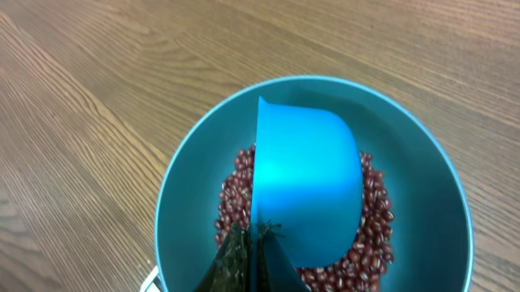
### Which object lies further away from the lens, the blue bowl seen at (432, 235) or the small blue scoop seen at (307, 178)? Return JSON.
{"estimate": "blue bowl"}

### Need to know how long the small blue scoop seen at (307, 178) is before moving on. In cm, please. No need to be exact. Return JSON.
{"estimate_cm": 7}

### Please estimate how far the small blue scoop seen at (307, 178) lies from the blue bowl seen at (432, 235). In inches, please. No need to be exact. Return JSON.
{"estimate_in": 4}

